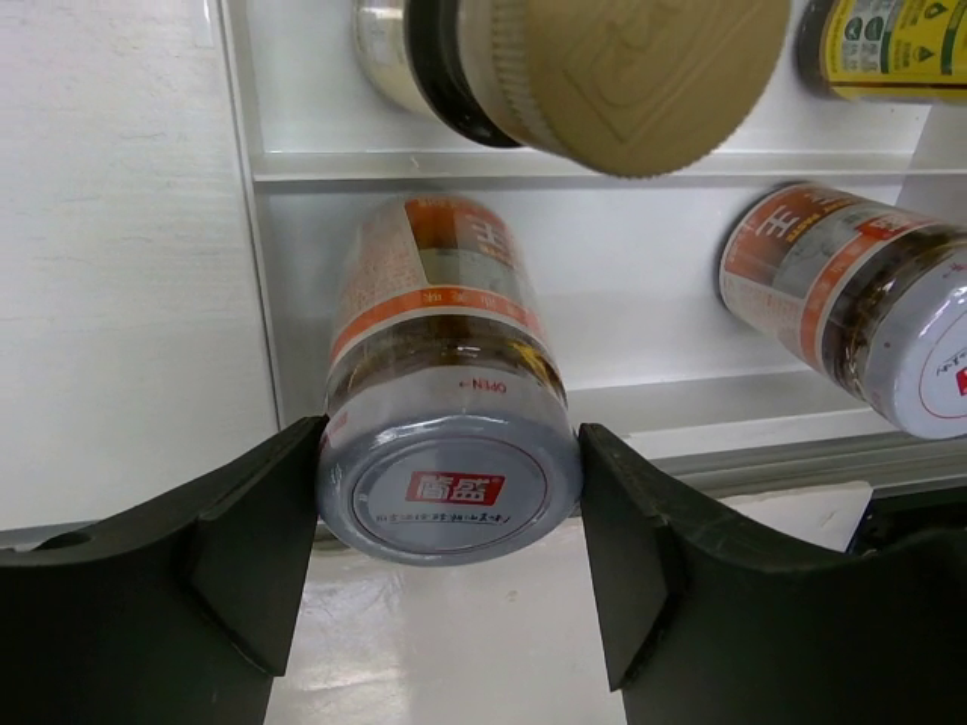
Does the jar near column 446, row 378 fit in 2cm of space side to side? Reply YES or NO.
NO
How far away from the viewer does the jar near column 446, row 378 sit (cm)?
12.2cm
